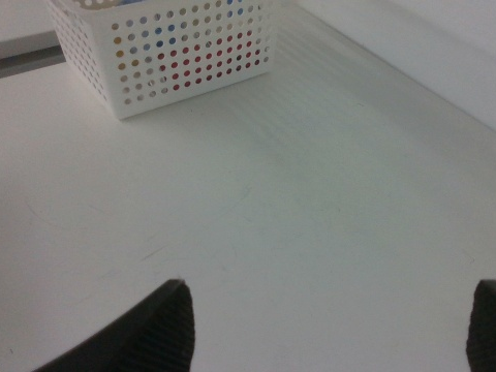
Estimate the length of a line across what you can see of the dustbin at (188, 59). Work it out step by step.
True span ≈ 27.3 cm
Edge pixels: (66, 59), (271, 59)
Span in pixels = 271 - 66 = 205 px
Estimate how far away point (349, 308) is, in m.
0.430
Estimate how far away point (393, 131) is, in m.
0.635
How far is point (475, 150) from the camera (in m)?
0.624
